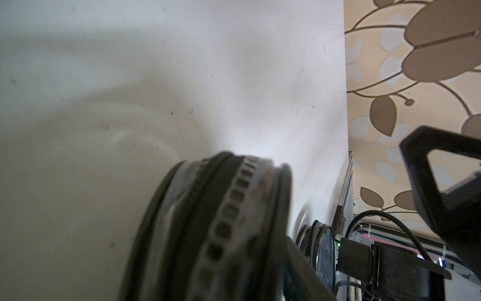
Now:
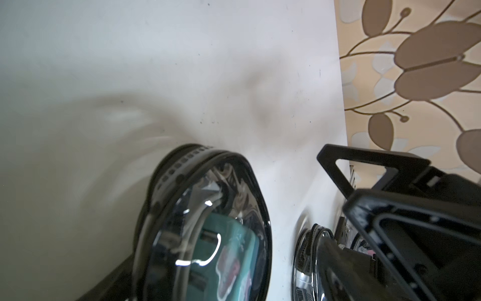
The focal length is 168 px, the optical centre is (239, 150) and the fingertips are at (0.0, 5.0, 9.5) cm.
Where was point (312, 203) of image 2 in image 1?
[312, 197]
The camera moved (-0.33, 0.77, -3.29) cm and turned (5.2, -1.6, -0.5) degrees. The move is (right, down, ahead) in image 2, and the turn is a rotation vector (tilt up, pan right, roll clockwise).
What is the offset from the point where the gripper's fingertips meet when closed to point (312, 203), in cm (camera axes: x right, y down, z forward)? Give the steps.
In image 1: (312, 197)
Lens distortion: small
With the camera's turn undone = (312, 197) rotated by (-5.2, 1.6, 0.5) degrees = (320, 215)
Shift in y = 215 − 203 = 12 px
Pixels from centre = 215 − 150 = 65 px
Depth = (focal length × move down − pixels from centre × move ahead) ÷ shift = (168 × 0.77 − 65 × (-3.29)) ÷ 12 = (129.36 − (-213.85)) ÷ 12 = 343.21 ÷ 12 = 28.6 cm
Right of the camera ≈ 12.4 cm
Down from the camera ≈ 8.5 cm
Offset = (right, down, depth) − fingertips = (12.4, 8.5, 28.6) − (0.0, 5.0, 9.5) = (12.4, 3.5, 19.1) cm
Would the fingertips close on that exact spot? no
